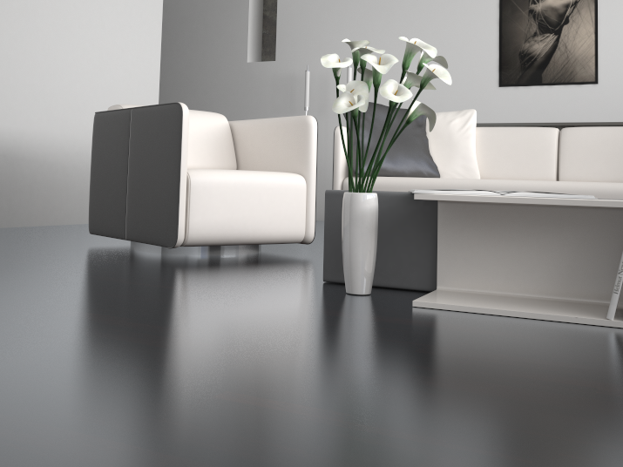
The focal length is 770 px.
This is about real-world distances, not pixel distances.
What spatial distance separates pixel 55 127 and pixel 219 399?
13.8ft

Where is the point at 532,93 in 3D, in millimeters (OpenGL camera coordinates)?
(1772, 1121, -6170)

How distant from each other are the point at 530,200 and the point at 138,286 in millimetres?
1189

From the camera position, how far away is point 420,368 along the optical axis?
58.9 inches

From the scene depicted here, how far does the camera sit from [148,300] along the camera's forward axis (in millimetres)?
2147

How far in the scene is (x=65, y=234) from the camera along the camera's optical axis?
4328mm

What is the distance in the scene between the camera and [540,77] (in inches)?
241

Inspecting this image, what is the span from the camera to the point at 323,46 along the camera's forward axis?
6912 mm

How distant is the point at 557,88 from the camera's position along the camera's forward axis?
240 inches

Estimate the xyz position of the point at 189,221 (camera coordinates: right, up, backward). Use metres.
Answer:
(-0.51, 0.05, -3.20)

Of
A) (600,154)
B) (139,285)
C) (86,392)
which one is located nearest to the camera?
(86,392)

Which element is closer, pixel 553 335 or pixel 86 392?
pixel 86 392

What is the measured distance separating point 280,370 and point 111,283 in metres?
1.17

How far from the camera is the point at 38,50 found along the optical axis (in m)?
4.80

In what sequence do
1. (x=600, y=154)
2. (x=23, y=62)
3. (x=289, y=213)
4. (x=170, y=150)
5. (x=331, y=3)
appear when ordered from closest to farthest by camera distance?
(x=170, y=150) → (x=289, y=213) → (x=600, y=154) → (x=23, y=62) → (x=331, y=3)

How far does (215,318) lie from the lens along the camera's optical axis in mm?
1913

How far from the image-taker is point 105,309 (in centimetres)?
197

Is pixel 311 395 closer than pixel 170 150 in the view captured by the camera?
Yes

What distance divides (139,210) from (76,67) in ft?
7.23

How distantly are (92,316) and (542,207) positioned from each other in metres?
1.33

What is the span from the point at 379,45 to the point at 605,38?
1.83m

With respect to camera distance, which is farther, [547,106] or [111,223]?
[547,106]

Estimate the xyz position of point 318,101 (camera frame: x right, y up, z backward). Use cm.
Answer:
(7, 120, -696)
